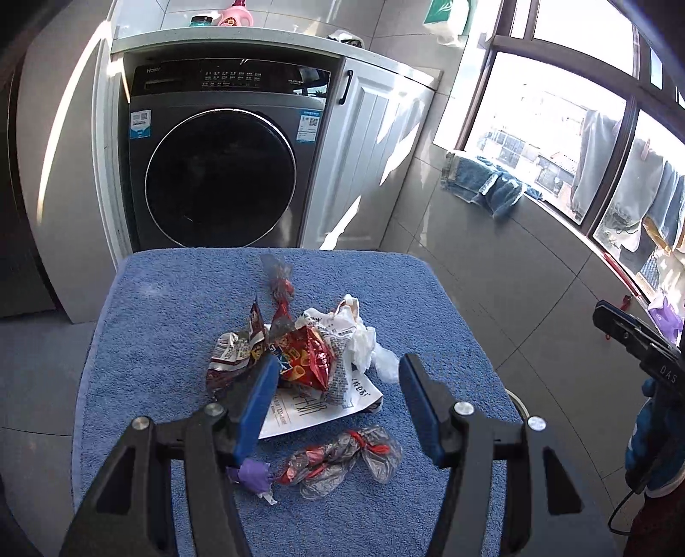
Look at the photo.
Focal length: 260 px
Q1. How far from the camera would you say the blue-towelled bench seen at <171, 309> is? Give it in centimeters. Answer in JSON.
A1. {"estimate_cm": 30.5}

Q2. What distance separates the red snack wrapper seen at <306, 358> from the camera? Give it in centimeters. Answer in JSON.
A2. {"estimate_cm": 22.0}

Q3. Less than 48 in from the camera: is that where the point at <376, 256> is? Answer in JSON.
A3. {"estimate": true}

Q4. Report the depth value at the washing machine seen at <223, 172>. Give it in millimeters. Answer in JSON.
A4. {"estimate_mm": 660}

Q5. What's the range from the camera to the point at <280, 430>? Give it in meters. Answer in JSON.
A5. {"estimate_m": 0.208}

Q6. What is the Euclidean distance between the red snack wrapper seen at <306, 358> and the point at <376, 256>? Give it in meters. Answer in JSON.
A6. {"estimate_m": 0.334}

